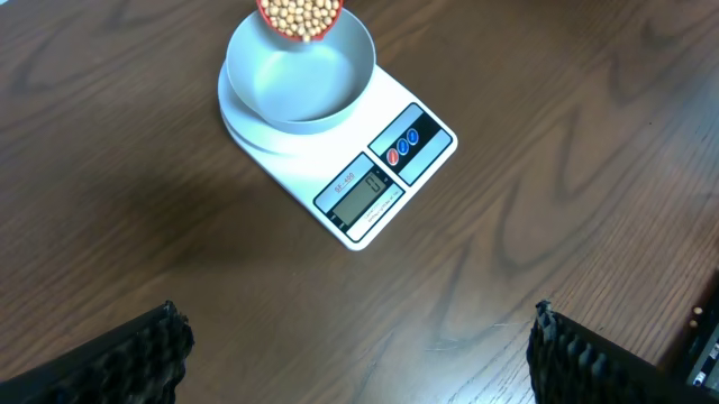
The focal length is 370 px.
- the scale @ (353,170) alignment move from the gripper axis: left: 8 millimetres / down: 49 millimetres
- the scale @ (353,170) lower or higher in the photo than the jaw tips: higher
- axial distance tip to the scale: 244 millimetres
